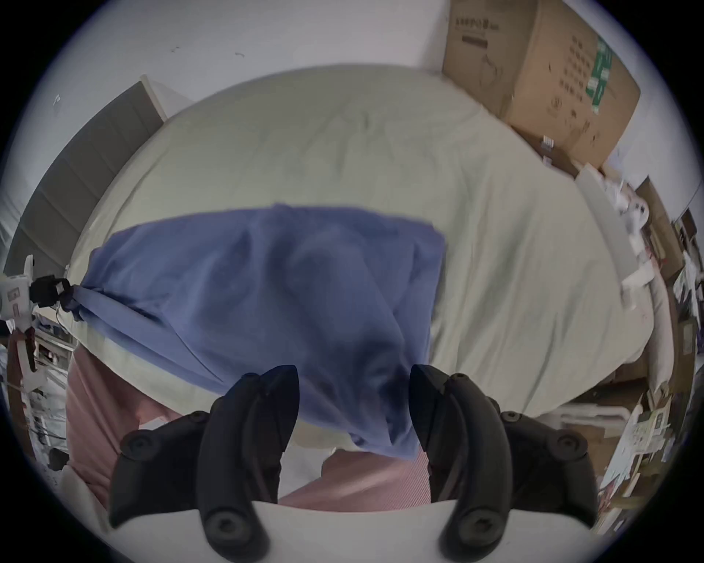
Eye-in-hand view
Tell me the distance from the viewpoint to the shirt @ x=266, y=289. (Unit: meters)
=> It's 0.204 meters away.
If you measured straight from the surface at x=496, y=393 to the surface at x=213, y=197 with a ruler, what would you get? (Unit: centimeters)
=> Around 39.1 centimeters, point to point.
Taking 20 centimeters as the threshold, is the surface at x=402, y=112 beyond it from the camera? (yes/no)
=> Yes
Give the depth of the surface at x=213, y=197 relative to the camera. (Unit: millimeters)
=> About 228 millimeters.
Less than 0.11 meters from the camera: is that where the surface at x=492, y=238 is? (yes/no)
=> No
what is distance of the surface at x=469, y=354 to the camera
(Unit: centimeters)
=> Roughly 15.2 centimeters from the viewpoint.
